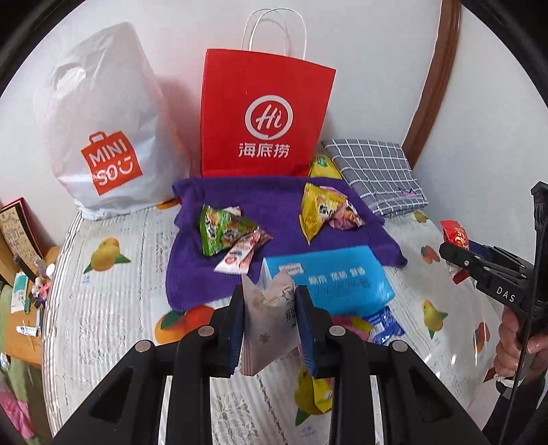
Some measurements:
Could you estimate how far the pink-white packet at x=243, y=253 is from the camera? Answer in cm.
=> 25.0
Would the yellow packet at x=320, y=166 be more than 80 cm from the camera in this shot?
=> no
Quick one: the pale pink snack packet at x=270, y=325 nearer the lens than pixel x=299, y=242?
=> yes
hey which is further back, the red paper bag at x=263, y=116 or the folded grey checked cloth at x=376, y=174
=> folded grey checked cloth
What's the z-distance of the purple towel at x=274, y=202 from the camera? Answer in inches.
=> 15.6
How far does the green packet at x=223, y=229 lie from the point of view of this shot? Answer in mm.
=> 254
